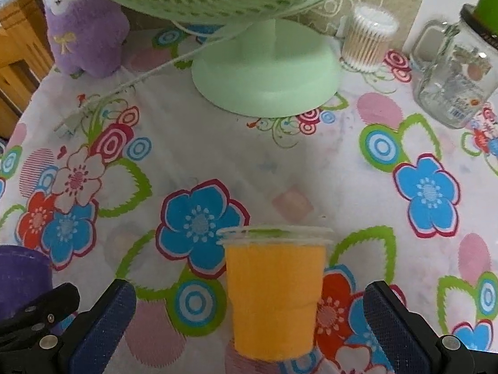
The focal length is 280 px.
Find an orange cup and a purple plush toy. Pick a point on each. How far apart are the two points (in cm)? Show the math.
Orange cup: pixel (273, 266), depth ≈ 15.0 cm
Purple plush toy: pixel (89, 28), depth ≈ 24.3 cm
Gap across the image ≈ 32.2 cm
Depth gap = 24.3 - 15.0 = 9.3 cm
Straight-line distance = sqrt(gap across the image^2 + depth gap^2) = sqrt(32.2^2 + 9.3^2) = 33.5 cm
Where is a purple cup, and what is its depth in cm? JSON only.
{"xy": [17, 273], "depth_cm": 12.6}
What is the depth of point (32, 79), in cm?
42.1
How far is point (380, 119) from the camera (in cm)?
26.5
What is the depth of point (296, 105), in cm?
26.4
